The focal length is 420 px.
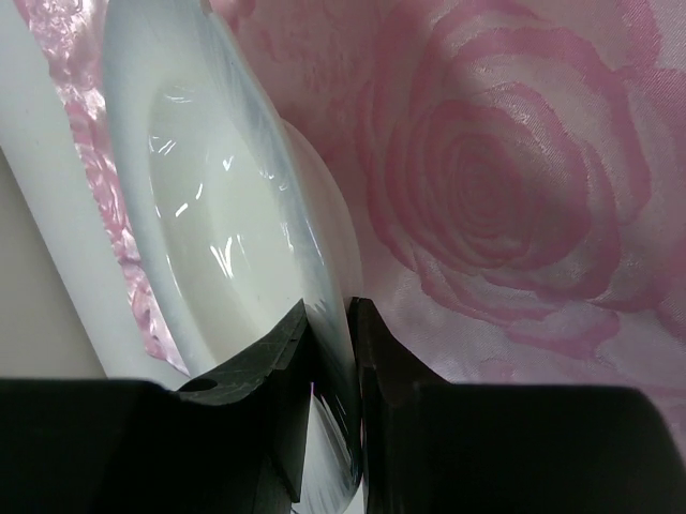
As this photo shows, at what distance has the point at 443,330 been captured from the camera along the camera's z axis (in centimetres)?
17.8

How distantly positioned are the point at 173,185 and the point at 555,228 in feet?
0.596

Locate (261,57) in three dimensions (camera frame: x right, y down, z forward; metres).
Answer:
(-0.040, -0.086, 0.182)

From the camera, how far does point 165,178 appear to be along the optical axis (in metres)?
0.215

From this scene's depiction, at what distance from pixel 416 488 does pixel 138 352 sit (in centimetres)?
54.2

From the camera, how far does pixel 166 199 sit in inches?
8.76

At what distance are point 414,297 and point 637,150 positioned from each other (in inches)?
3.86

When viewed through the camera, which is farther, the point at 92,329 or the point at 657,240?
the point at 92,329

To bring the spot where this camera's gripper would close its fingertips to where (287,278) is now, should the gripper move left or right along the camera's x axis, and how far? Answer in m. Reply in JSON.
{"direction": "left", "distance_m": 0.026}

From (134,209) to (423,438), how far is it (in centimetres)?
23.7

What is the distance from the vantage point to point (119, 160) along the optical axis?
0.215 meters

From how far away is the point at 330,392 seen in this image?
0.115 meters

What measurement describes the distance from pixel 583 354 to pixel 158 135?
0.662 feet

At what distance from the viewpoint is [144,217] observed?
0.230 metres

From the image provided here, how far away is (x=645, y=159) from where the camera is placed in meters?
0.107

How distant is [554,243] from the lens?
0.131 metres

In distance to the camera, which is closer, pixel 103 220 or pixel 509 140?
pixel 509 140

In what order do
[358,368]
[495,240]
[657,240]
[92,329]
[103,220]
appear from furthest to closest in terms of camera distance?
[92,329]
[103,220]
[495,240]
[657,240]
[358,368]

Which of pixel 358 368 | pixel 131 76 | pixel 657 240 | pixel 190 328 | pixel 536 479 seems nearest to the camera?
pixel 536 479

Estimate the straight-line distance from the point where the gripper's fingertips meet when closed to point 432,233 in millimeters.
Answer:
47

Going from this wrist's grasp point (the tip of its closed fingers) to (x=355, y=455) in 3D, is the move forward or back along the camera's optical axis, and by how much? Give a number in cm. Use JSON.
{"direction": "back", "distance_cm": 4.0}

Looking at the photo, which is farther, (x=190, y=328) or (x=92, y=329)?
(x=92, y=329)

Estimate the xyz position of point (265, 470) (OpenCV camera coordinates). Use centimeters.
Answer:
(-1.3, 3.2, 6.2)

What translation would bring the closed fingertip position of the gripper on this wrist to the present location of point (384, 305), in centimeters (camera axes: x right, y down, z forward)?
(2.0, 0.5, 4.6)

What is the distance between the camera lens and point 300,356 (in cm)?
9.8

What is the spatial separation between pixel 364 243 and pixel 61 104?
32.9 cm

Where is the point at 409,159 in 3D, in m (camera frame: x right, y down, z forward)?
(0.021, -0.035, 0.153)
